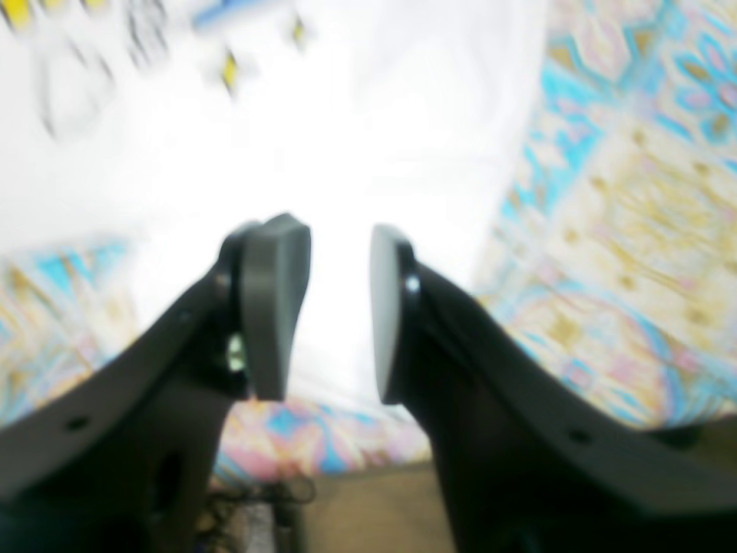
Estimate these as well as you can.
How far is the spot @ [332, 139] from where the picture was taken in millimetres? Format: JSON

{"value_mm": 237}

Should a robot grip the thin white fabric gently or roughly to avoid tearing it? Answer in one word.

Gently

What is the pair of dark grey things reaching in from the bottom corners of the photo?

They are the two fingers of a gripper.

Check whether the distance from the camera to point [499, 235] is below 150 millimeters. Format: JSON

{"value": false}

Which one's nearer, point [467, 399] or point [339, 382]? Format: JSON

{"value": "point [467, 399]"}

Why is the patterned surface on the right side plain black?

It isn't; it's a colourful floral pattern.

